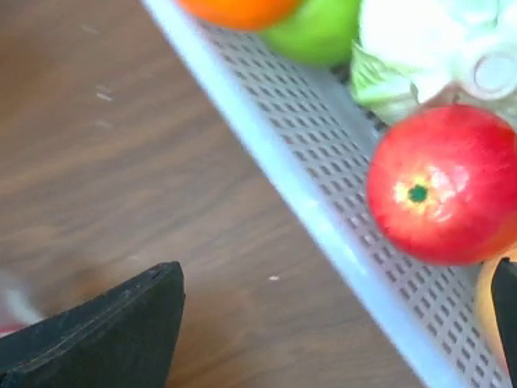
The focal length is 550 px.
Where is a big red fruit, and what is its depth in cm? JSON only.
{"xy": [451, 178], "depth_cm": 23.0}
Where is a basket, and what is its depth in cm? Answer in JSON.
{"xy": [291, 112], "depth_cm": 28.8}
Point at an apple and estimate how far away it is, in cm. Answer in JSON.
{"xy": [316, 36], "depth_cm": 28.5}
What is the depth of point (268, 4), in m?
0.250
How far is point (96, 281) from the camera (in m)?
0.390
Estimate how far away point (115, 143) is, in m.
0.385
